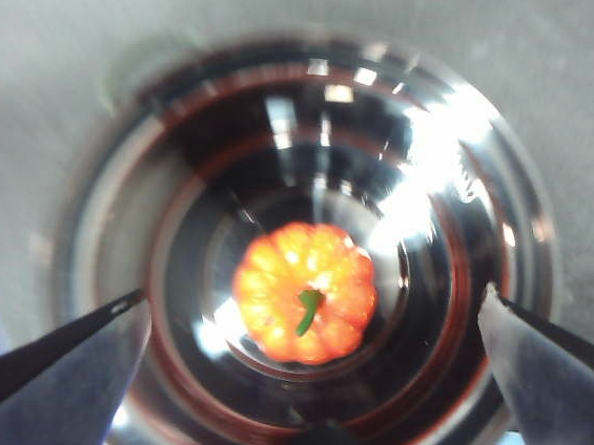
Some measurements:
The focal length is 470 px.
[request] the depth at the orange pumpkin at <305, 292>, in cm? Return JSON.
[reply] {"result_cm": 24.1}
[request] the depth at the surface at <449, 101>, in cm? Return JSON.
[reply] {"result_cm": 24.0}
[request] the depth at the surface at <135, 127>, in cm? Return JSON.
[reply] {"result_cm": 24.7}
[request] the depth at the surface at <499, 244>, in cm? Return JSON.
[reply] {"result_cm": 23.8}
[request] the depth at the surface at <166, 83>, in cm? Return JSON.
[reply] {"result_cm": 25.0}
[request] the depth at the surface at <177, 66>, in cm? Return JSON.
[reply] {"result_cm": 25.1}
